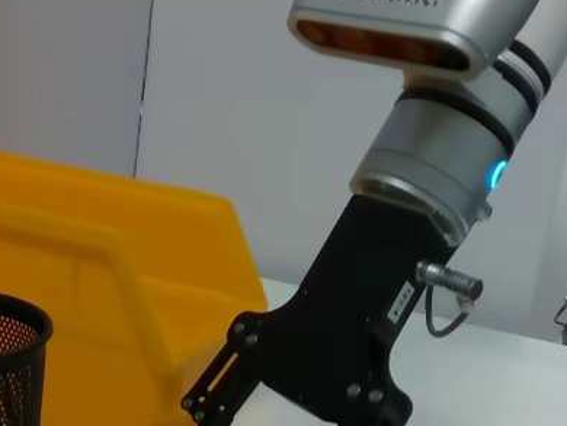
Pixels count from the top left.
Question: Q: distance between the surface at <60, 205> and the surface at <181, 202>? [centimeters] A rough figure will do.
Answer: around 9 cm

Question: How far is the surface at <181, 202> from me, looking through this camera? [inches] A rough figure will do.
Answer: around 21 in

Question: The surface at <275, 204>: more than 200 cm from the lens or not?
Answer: no

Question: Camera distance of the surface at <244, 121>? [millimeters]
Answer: around 841 mm

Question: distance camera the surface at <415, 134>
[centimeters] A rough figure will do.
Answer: around 37 cm

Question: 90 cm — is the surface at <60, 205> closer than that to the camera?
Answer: yes

